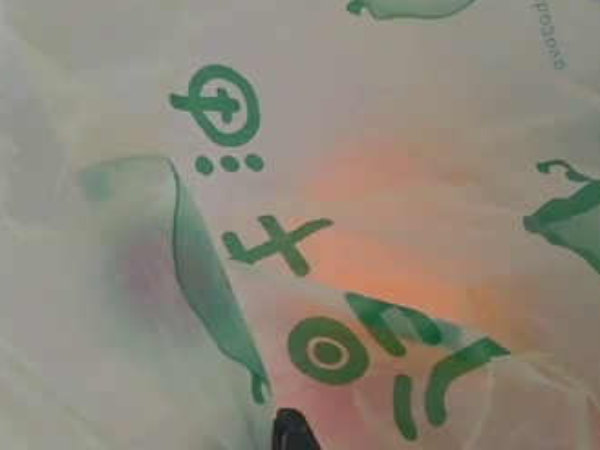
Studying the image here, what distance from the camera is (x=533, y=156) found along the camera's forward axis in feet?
0.715

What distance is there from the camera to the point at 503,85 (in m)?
0.220

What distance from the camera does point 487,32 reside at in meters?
0.220

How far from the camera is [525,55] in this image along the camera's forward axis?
0.728ft

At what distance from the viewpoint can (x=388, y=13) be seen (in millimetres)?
214

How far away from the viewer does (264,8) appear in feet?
0.682
